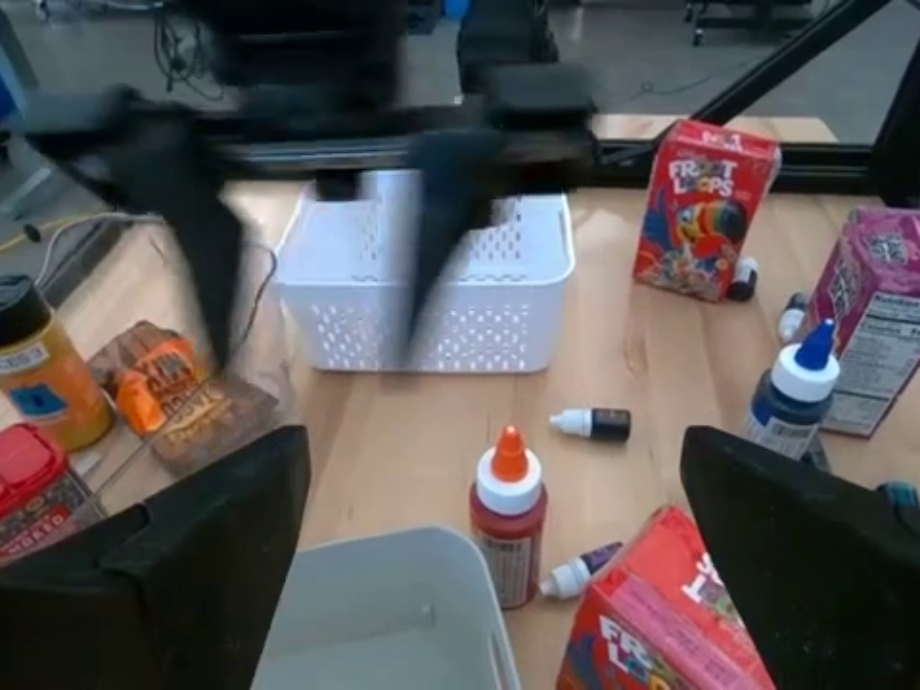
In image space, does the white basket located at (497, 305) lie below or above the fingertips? The white basket located at (497, 305) appears above the fingertips in the frame.
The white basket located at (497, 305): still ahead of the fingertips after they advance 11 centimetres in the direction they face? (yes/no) yes
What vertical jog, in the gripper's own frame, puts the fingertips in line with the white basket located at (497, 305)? Move 4.9 centimetres down.
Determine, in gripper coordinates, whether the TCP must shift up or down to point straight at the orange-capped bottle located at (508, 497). Move down.
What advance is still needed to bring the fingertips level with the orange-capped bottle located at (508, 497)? 12.3 centimetres from the fingertips.
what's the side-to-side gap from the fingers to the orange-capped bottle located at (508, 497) Something like 1.6 centimetres to the right.
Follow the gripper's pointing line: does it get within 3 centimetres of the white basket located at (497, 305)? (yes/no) no
